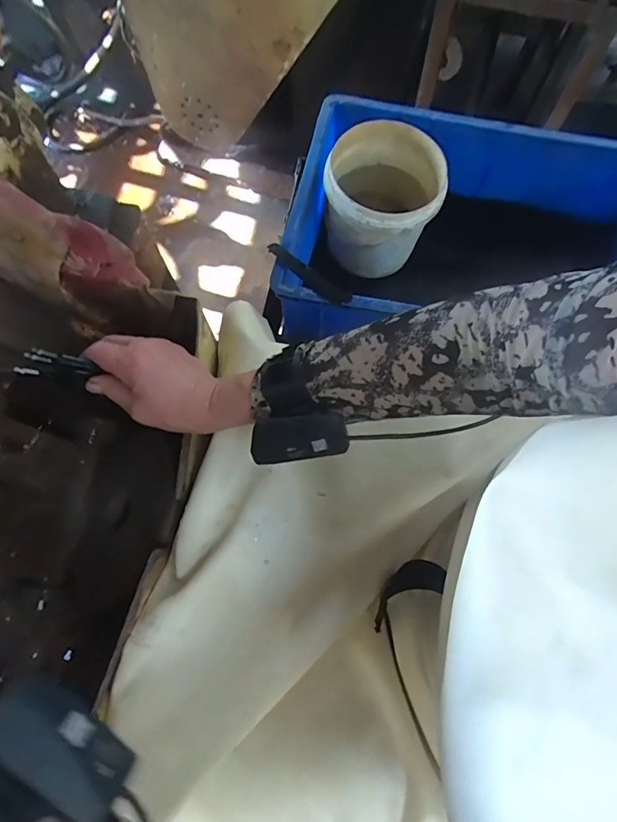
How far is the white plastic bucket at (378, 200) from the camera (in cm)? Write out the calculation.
Edge pixels: (384, 120), (384, 277)
Real span ~ 23.1 cm
Apparent span = 277 - 120 = 157 px
Focal length ~ 450 px
Depth = focal length * real span / apparent span = 450 * 23.1 / 157 = 66.2 cm
